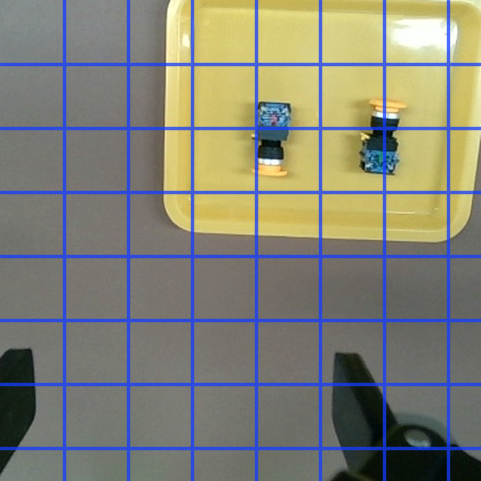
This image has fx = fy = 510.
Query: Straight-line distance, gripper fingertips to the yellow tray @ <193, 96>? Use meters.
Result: 0.425 metres
